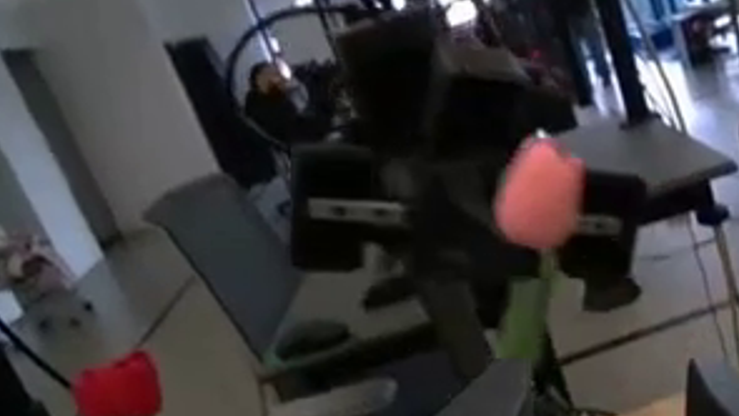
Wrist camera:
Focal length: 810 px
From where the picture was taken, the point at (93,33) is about 5.811 m away.
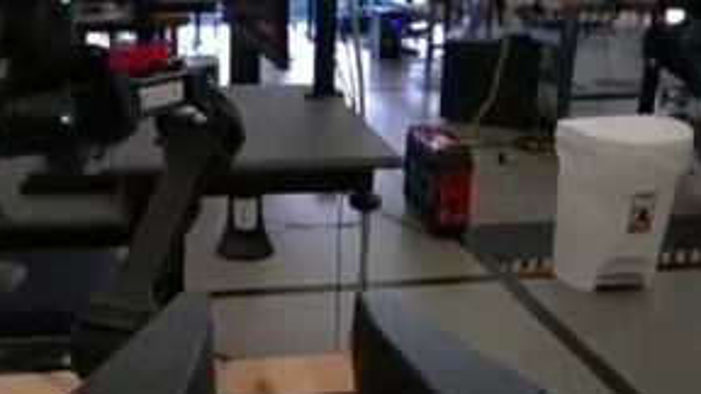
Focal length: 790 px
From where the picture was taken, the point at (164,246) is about 0.745 m away.
